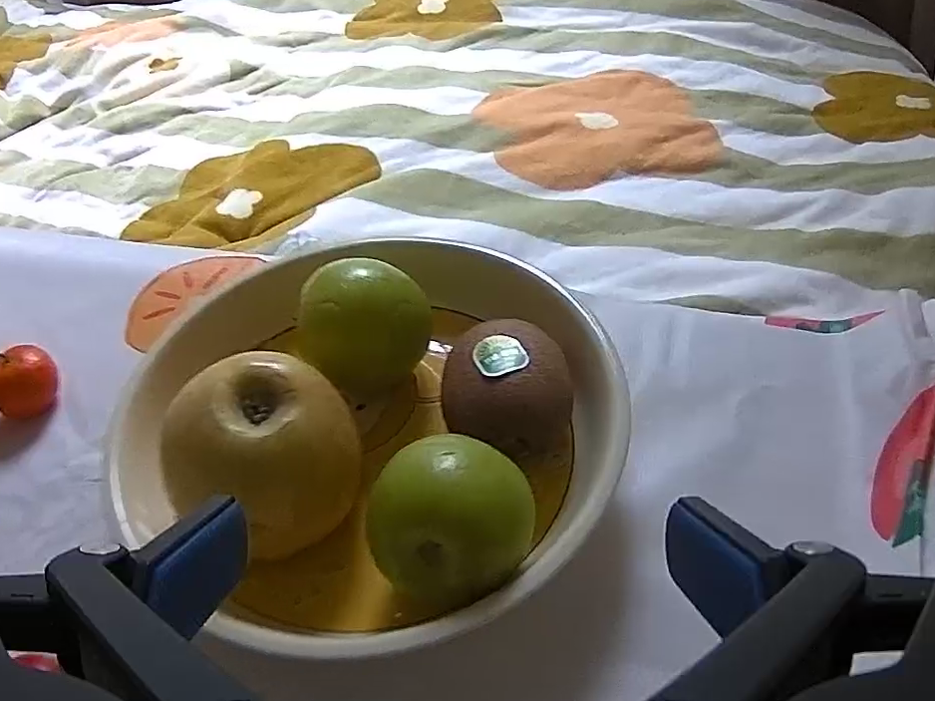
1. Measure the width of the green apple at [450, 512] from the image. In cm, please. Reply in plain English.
From the image, the width of the green apple at [450, 512] is estimated at 5.1cm.
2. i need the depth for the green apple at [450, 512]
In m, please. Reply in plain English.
The camera sees the green apple at [450, 512] at a depth of 0.216m.
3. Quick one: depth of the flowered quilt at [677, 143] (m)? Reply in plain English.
The flowered quilt at [677, 143] has a depth from the camera of 0.789m.
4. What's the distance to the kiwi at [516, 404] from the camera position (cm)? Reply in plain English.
Seen from the camera, the kiwi at [516, 404] lies at a depth of 26.0cm.
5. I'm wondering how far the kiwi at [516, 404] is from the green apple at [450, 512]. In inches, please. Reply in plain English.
Measured in 3D, the distance from the green apple at [450, 512] to the kiwi at [516, 404] is 2.3in.
